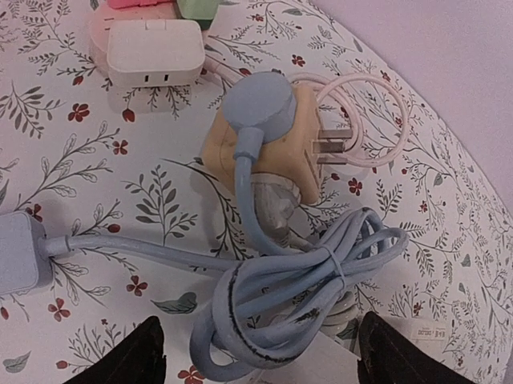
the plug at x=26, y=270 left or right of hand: left
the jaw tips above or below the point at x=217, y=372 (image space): above
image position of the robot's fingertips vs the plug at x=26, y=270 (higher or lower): lower
